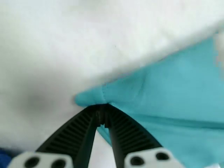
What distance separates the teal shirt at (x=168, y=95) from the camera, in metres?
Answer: 0.139
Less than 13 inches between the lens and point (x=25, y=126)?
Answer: Yes
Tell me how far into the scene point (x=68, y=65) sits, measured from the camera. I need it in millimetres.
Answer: 123
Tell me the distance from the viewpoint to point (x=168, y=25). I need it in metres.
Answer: 0.114
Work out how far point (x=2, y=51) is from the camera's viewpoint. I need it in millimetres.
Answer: 115
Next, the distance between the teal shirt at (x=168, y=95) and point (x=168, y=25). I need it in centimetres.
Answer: 5.8
